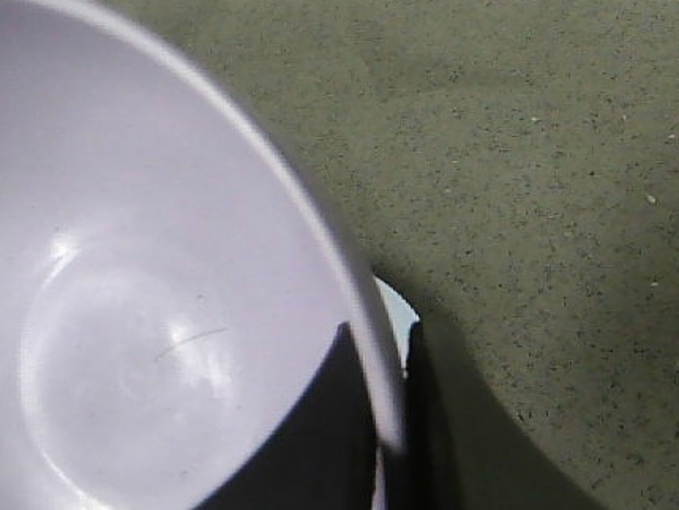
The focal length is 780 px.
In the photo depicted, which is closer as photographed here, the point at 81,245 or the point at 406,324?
the point at 81,245

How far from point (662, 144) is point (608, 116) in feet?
0.138

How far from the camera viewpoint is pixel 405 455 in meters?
0.094

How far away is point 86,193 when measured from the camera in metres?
0.153

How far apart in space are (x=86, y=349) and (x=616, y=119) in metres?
0.416

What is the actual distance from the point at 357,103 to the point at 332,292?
1.525ft

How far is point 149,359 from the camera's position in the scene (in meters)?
0.160

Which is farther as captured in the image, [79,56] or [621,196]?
[621,196]

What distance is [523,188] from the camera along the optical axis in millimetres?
484

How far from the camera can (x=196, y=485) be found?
157 mm

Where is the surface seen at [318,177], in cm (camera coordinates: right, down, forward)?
(-1.5, -5.4, 54.7)

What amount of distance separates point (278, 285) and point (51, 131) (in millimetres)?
50

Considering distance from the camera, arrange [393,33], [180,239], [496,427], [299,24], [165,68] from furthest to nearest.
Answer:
[299,24]
[393,33]
[180,239]
[165,68]
[496,427]

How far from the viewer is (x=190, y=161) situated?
139mm

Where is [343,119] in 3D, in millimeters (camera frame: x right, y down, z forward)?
(3, -101, 573)

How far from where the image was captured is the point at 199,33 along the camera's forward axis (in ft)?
2.276

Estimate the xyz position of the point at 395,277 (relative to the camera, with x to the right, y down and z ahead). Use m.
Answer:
(0.034, 0.013, 0.477)

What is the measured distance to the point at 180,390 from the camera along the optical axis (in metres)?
0.159

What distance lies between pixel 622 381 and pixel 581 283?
6.2 cm

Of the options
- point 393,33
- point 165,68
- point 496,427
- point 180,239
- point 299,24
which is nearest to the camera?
point 496,427

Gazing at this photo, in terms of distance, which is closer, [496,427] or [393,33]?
[496,427]

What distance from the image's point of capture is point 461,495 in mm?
74

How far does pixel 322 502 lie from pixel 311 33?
2.001 ft
